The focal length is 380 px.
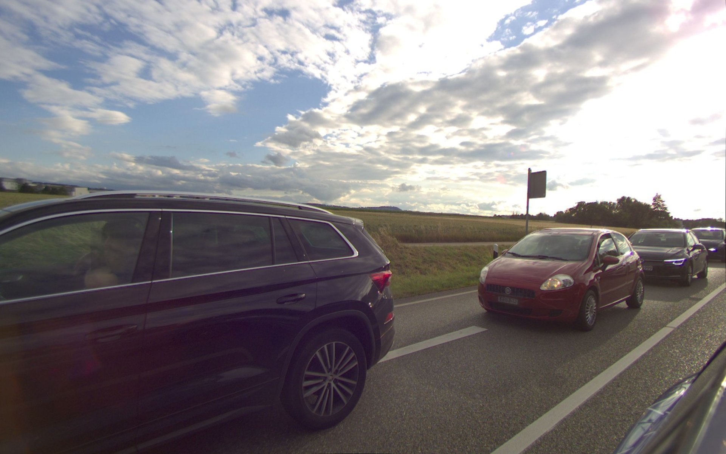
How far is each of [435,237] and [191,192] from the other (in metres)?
20.0

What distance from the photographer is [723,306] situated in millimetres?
7005

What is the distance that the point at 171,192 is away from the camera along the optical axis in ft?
7.63

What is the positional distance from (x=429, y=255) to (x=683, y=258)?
7.48m

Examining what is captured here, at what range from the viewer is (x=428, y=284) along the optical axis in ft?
30.6

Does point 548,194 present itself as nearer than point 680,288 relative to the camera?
No

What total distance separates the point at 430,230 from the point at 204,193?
20334 mm

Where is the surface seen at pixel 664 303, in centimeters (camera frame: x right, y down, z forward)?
(592, 150, 726)

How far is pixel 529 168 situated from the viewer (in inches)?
590

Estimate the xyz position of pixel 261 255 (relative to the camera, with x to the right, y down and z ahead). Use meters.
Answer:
(-0.69, 0.22, 2.69)

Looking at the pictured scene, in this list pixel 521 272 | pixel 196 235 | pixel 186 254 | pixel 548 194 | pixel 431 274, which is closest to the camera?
pixel 186 254

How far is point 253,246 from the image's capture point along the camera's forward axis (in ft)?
9.59

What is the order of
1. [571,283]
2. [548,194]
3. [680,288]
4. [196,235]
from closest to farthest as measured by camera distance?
[196,235] → [571,283] → [680,288] → [548,194]

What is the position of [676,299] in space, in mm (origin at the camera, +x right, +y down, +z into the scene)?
(6542, 1521, 7709)

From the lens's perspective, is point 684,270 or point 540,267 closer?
point 540,267

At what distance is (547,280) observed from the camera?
5.41m

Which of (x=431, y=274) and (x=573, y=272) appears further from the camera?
(x=431, y=274)

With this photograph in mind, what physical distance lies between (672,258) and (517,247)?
5.80 metres

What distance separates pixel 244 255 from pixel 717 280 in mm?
13257

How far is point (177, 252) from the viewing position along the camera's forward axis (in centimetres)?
233

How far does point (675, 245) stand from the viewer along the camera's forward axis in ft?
33.5

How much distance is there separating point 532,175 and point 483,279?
1044 cm

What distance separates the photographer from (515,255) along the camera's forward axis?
6299 mm
